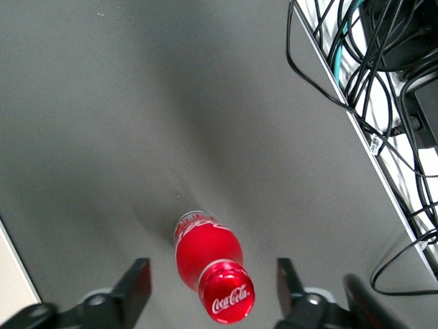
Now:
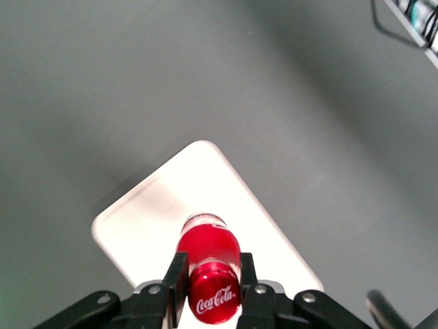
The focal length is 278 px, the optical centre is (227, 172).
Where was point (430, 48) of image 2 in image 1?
[352, 110]
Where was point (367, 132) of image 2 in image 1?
[252, 205]
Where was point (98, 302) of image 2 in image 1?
on the gripper
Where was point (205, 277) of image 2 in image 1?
moved
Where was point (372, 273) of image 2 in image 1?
out of view
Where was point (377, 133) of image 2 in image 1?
[268, 210]
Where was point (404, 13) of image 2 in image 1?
[326, 58]
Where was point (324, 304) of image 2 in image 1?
on the gripper
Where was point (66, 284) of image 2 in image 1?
out of view
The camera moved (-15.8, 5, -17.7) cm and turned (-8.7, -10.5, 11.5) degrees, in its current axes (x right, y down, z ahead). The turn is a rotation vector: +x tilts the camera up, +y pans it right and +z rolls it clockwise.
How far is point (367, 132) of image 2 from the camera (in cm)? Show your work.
Same point in image 1: (252, 205)
Lens distortion: small
Without the rotation = (252, 205) rotated by (8.7, 10.5, -11.5) degrees = (306, 152)
Shift in x = 306 - 367 = -61 px
Pixels from centre = 306 - 227 = 79 px
Depth = (focal length · move right - pixels from centre · move ahead) / shift = (278 · (-15.8) - 79 · (-17.7)) / (-61) = (-4392.4 - (-1398.3)) / (-61) = -2994.1 / (-61) = 49.1 cm
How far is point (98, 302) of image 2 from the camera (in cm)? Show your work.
Same point in image 1: it moves with the camera, so can't triangulate
Depth by eye ≈ 10.3 cm
